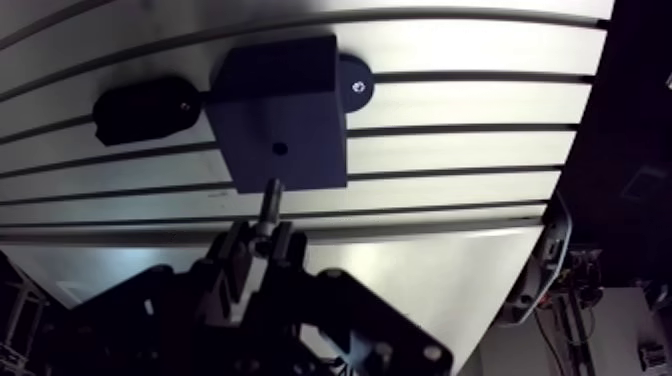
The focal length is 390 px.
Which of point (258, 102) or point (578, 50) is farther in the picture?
point (578, 50)

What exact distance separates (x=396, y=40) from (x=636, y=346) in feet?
10.330

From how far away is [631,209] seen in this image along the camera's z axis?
71.39 inches

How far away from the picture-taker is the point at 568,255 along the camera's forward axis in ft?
6.403

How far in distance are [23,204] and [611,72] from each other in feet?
5.930

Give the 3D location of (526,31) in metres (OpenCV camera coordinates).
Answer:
(0.136, -0.117, 0.224)

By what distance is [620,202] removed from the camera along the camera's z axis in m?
1.773

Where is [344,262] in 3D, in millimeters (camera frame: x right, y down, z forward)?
(14, 72, 428)

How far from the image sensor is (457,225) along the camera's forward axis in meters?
0.386

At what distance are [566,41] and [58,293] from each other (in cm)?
81.2

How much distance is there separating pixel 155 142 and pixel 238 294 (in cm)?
22.1

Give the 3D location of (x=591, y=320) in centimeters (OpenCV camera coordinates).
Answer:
(180.8, 85.0, 212.2)

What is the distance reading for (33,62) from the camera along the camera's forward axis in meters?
0.239

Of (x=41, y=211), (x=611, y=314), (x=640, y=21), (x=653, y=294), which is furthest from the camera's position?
(x=653, y=294)

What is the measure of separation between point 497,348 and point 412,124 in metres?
2.319

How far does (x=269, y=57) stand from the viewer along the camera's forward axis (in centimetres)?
22.9

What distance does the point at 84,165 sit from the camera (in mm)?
336

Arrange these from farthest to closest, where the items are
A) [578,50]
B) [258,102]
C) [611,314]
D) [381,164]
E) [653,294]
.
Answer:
[653,294]
[611,314]
[381,164]
[578,50]
[258,102]

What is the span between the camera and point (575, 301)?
2059 millimetres

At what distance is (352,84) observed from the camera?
10.09 inches

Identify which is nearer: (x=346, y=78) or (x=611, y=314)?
(x=346, y=78)

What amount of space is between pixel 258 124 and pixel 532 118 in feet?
0.720
